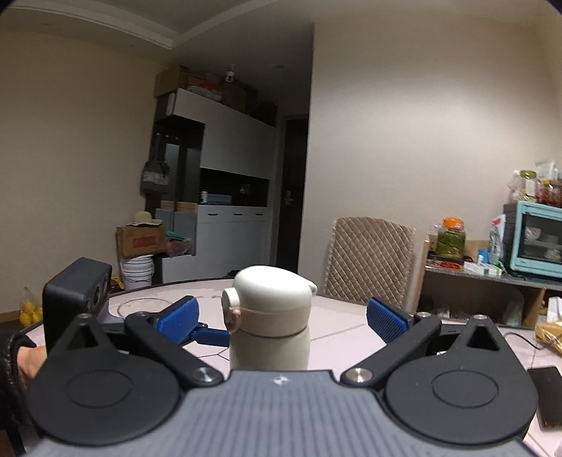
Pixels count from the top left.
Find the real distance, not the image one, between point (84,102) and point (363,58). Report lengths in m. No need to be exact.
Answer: 2.2
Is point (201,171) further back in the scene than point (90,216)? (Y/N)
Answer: Y.
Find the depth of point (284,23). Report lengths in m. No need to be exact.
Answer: 1.5
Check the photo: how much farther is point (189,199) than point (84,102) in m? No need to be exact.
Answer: 0.9
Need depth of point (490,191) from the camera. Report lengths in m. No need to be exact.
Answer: 1.0
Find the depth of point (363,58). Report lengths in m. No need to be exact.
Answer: 1.3
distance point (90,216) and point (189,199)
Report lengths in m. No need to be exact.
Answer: 1.0
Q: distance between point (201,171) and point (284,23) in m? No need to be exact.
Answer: 1.6
